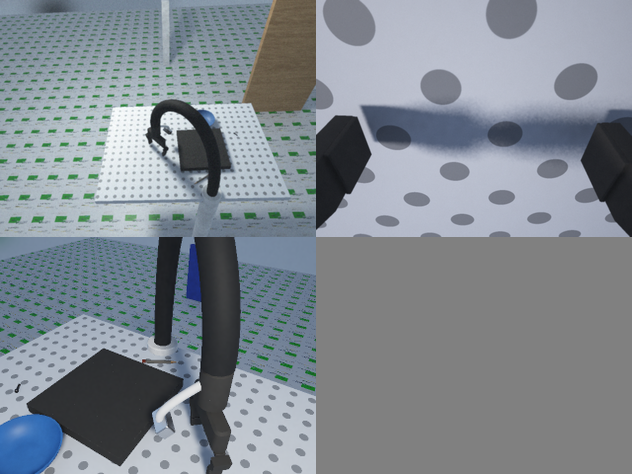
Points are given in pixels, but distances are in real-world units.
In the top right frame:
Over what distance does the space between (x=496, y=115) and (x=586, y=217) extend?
0.392ft

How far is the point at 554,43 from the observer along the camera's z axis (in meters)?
0.083

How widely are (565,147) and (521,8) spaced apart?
7.5 cm

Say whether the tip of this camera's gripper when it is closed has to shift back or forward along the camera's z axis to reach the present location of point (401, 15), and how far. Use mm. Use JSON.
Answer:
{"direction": "back", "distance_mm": 23}

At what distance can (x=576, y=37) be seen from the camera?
0.082m

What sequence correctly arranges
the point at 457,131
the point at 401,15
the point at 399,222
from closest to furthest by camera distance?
the point at 401,15
the point at 457,131
the point at 399,222

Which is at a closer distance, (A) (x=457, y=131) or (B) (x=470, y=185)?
(A) (x=457, y=131)

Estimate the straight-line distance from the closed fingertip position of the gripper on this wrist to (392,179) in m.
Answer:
0.068

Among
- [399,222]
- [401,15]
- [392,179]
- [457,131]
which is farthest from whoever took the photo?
[399,222]

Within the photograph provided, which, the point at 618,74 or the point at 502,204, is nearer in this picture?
the point at 618,74

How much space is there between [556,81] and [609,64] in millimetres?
21

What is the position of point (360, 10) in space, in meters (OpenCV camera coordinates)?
(-0.039, -0.037, 0.076)

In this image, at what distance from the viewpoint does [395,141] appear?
115 millimetres

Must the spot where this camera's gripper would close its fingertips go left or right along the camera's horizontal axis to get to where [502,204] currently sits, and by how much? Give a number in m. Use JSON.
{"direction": "right", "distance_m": 0.019}

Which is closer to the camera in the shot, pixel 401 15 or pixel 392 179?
pixel 401 15

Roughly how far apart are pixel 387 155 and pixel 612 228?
0.177 metres

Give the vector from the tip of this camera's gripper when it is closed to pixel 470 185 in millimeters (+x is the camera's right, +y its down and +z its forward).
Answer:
(-3, 33, 39)

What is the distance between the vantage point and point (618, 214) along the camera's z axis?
0.264 feet

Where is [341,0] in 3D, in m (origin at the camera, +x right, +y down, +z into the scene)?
(-0.044, -0.040, 0.074)

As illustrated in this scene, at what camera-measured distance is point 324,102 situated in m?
0.101

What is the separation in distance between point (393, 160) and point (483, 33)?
85 mm

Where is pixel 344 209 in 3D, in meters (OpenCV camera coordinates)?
(-0.093, 0.065, 0.158)

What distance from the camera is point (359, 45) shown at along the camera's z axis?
0.276ft

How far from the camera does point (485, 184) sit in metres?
0.139

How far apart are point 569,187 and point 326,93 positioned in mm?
142

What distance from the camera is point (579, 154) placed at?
0.121 m

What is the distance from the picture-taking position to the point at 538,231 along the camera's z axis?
0.178m
